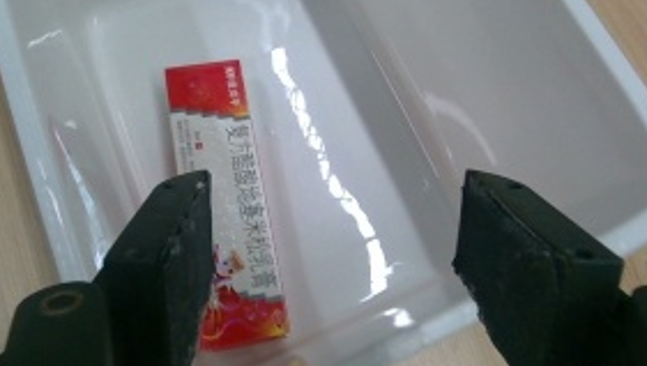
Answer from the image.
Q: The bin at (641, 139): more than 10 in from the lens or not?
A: No
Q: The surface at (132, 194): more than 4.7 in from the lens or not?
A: Yes
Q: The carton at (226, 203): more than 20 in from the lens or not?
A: No
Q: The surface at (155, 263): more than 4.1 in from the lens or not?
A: No
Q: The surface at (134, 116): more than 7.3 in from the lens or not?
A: Yes
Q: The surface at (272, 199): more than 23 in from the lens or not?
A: No
